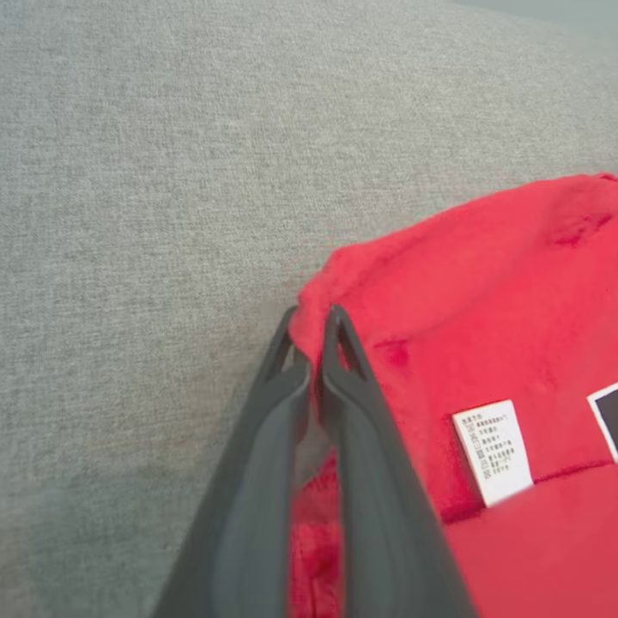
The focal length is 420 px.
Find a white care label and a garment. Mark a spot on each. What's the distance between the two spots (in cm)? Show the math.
White care label: at (487, 427), depth ≈ 14.2 cm
Garment: at (579, 297), depth ≈ 17.6 cm
Difference in the image plane ≈ 7.0 cm
Depth difference = 17.6 - 14.2 = 3.4 cm
Total distance = sqrt(difference in the image plane^2 + depth difference^2) = sqrt(7.0^2 + 3.4^2) = 7.8 cm
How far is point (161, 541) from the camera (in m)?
0.11
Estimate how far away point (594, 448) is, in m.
0.15
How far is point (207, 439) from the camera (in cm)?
12.4
